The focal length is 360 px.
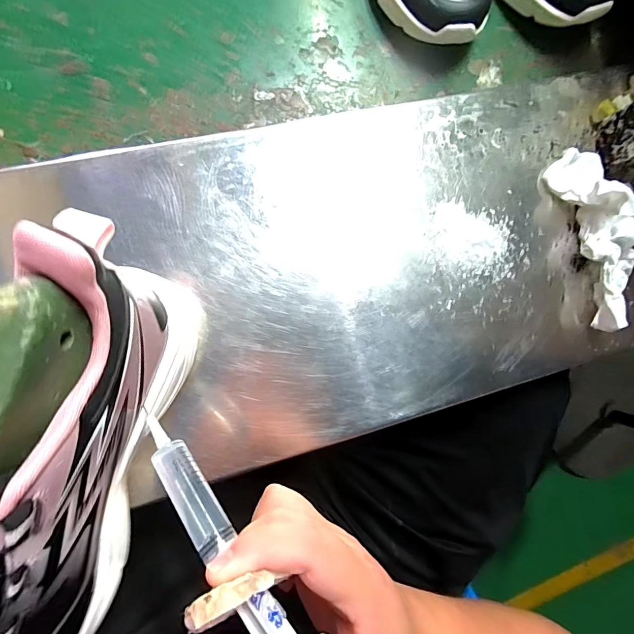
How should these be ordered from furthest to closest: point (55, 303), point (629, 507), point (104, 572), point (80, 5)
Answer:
point (629, 507) > point (80, 5) > point (104, 572) > point (55, 303)

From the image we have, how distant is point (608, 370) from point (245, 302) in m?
1.098

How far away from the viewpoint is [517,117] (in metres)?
0.288

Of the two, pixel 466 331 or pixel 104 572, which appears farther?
pixel 466 331

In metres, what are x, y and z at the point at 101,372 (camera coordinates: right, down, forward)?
(-0.093, 0.024, 0.159)

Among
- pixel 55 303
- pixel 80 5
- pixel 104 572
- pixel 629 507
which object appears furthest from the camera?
pixel 629 507

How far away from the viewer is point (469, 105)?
0.931 feet

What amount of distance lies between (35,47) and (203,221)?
17.7 centimetres

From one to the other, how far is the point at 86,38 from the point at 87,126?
65 millimetres

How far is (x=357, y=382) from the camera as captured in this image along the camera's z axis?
0.273 m

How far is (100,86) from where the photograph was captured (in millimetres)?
273

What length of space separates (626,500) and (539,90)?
3.422 feet

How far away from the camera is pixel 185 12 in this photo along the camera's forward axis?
0.283 metres

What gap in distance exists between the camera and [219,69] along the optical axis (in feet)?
0.938

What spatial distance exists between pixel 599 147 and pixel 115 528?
17.38 inches

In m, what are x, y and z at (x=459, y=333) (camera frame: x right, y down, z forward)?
(0.111, 0.012, 0.282)

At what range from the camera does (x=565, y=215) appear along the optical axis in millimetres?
297

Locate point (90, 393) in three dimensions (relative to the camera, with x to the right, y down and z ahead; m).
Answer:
(-0.096, 0.032, 0.155)

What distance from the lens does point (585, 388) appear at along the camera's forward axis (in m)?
1.005

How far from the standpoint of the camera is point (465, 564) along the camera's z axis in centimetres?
34.7

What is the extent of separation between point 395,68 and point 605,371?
1029mm

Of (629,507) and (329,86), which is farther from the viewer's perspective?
(629,507)

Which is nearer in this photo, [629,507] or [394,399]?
[394,399]
